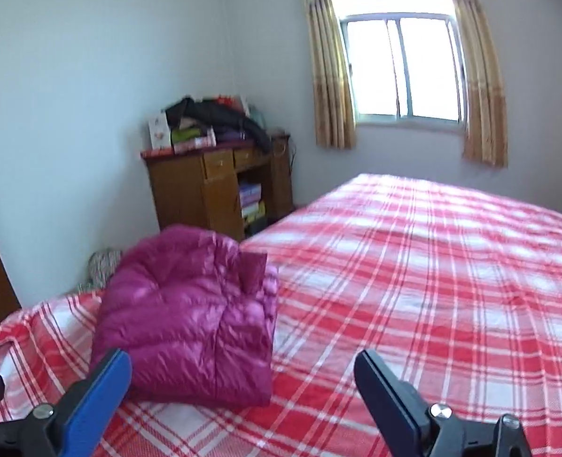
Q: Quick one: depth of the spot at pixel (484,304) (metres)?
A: about 0.389 m
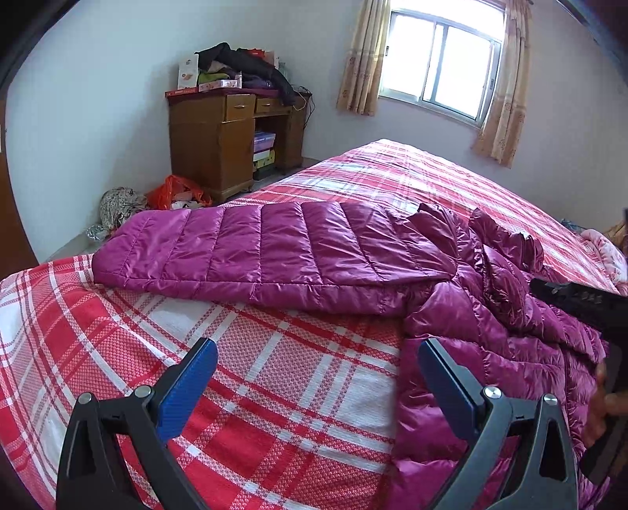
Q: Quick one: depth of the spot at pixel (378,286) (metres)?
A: about 0.192 m
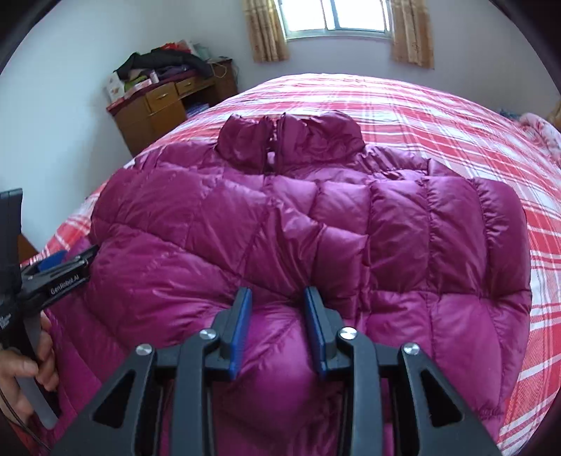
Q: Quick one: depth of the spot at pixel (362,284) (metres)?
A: about 0.117 m
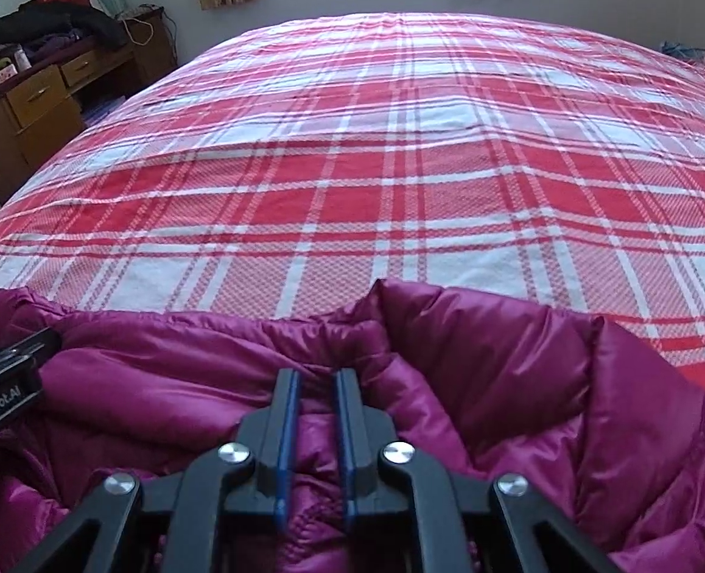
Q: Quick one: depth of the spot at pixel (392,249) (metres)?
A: about 0.171 m
